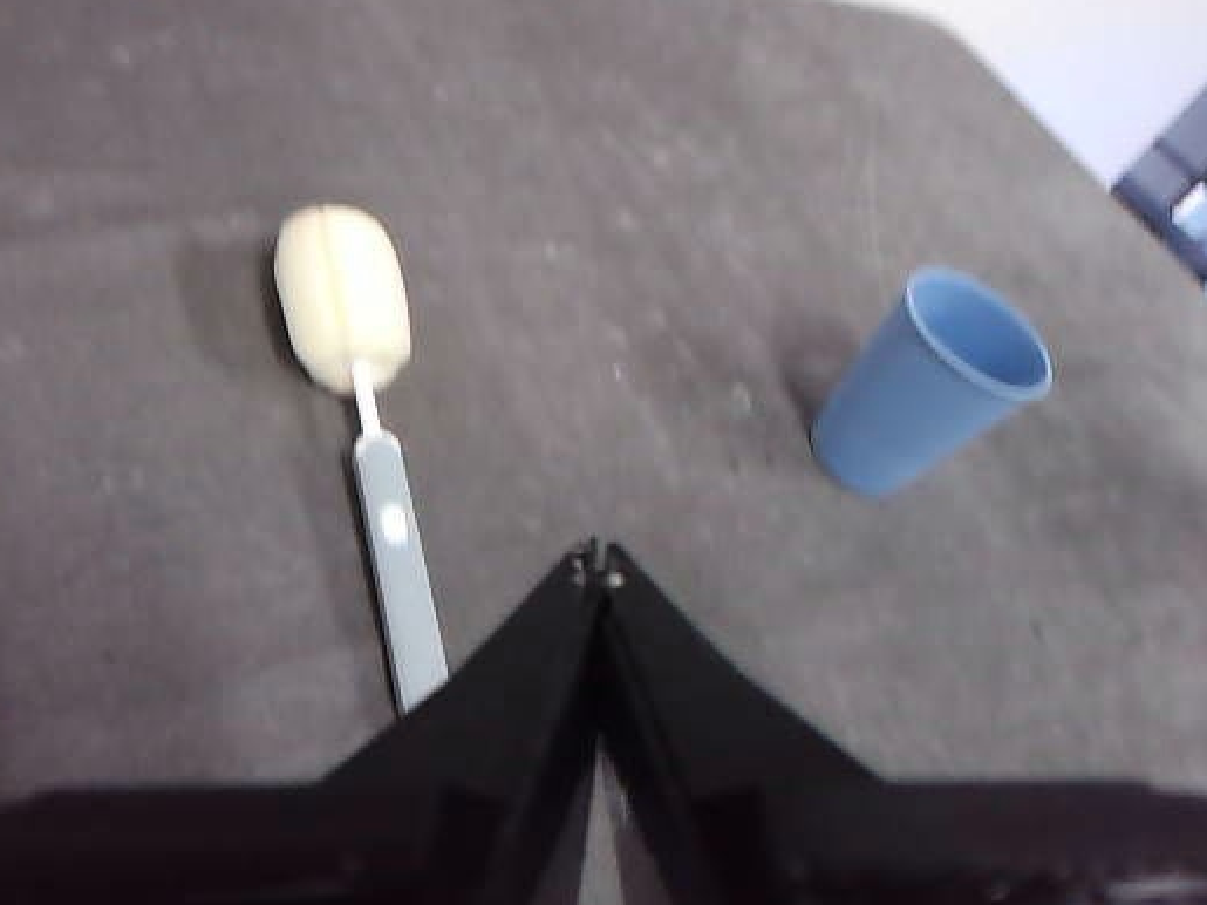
To place the cup at the grey handle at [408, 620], which direction across the image would it travel, left or right? Answer: left
So the gripper opens to 14 centimeters. Is the cup narrow enough for it? Answer: yes
Image-space vertical direction needed to move the grey handle onto the cup: up or down? Answer: up
